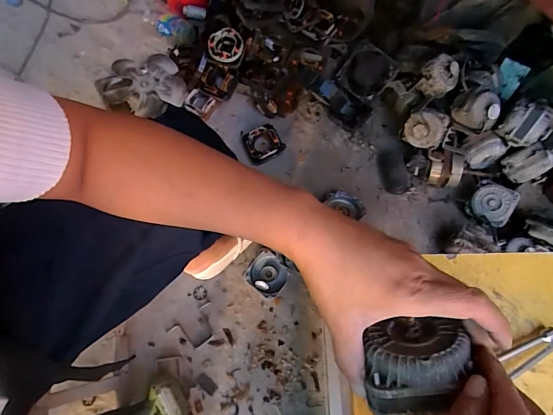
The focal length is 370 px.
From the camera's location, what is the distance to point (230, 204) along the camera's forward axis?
0.271 meters

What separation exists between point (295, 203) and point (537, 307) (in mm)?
261

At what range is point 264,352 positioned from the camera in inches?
29.49

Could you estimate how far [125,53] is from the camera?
3.291 ft

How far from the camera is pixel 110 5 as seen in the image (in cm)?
108.2

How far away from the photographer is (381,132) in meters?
0.896

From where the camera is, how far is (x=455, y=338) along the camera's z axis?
26.6 cm

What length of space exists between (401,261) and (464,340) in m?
0.078

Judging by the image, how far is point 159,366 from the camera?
2.393 ft

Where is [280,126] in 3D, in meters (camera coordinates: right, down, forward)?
(0.011, -0.201, 0.913)

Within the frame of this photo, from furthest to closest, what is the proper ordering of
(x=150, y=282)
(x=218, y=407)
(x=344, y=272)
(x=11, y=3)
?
(x=11, y=3)
(x=218, y=407)
(x=150, y=282)
(x=344, y=272)

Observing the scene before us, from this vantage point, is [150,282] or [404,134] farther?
[404,134]

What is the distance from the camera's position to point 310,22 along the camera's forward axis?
2.752ft

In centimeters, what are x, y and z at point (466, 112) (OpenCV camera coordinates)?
(38.4, -19.2, 74.5)

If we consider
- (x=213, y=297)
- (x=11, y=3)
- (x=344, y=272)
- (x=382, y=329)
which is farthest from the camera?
(x=11, y=3)

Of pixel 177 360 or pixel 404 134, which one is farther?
pixel 404 134

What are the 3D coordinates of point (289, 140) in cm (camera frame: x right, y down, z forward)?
(3.3, -16.6, 90.9)

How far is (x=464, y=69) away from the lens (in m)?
0.781

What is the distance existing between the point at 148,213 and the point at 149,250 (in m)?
0.078

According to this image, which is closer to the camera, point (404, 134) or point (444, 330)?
point (444, 330)

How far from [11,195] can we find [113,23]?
3.095 feet

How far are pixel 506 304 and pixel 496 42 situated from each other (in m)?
0.706

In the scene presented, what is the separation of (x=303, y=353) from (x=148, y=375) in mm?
308
